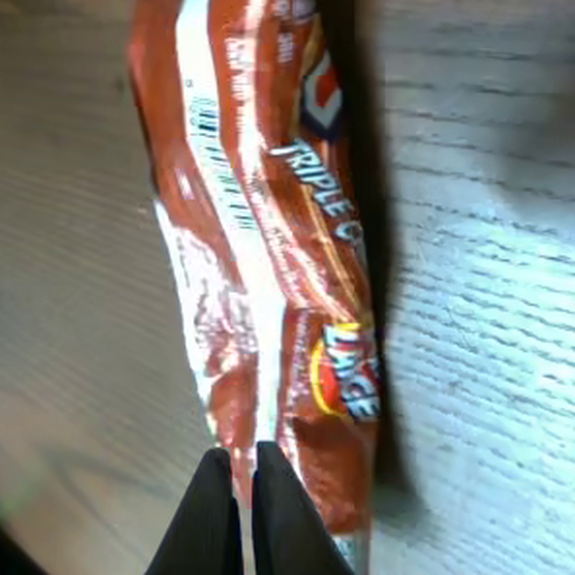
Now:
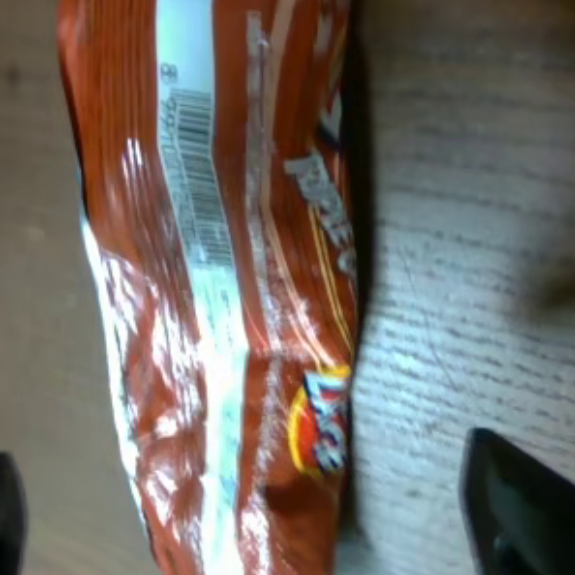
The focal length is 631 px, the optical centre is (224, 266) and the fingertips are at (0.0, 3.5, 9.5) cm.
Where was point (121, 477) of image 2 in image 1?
[200, 406]
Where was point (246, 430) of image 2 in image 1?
[282, 372]
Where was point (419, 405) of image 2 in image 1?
[441, 364]
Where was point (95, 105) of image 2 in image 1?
[154, 110]
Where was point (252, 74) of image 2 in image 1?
[236, 83]
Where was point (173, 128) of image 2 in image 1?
[195, 127]
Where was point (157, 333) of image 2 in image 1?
[217, 290]
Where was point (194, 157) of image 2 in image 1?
[212, 148]
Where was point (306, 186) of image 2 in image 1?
[298, 169]
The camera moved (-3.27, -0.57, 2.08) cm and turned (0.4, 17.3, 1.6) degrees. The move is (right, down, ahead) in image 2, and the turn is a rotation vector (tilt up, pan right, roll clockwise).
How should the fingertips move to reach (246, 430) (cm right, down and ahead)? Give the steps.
Match in image 1: (282, 372)
Lens distortion: small
With the camera's turn undone = (282, 372) rotated by (-0.4, -17.3, -1.6) degrees = (92, 379)
Parallax in x = 92 - 246 = -154 px
Pixels from centre = 92 - 224 = -132 px
Depth = (focal length * move right - pixels from centre * move ahead) / parallax = (631 * (-3.27) - (-132) * 2.08) / (-154) = (-2063.37 - (-274.56)) / (-154) = -1788.81 / (-154) = 11.6 cm
Right of the camera = (x - centre x) * depth / focal length = (246 - 224) * 11.6 / 631 = 0.4 cm
Down from the camera = (y - centre y) * depth / focal length = (430 - 266) * 11.6 / 631 = 3.0 cm
Offset = (right, down, depth) - fingertips = (0.4, 3.0, 11.6) - (0.0, 3.5, 9.5) = (0.4, -0.5, 2.1) cm
Between the fingers? no
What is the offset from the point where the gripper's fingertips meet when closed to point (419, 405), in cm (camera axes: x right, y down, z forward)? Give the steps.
Match in image 1: (441, 364)
Lens distortion: small
With the camera's turn undone = (441, 364) rotated by (-0.4, -17.3, -1.6) degrees = (245, 360)
Parallax in x = 245 - 419 = -174 px
Pixels from centre = 245 - 224 = 21 px
Depth = (focal length * move right - pixels from centre * move ahead) / parallax = (631 * (-3.27) - 21 * 2.08) / (-174) = (-2063.37 - 43.68) / (-174) = -2107.05 / (-174) = 12.1 cm
Right of the camera = (x - centre x) * depth / focal length = (419 - 224) * 12.1 / 631 = 3.7 cm
Down from the camera = (y - centre y) * depth / focal length = (405 - 266) * 12.1 / 631 = 2.7 cm
Offset = (right, down, depth) - fingertips = (3.7, 2.7, 12.1) - (0.0, 3.5, 9.5) = (3.7, -0.8, 2.6) cm
Between the fingers? no
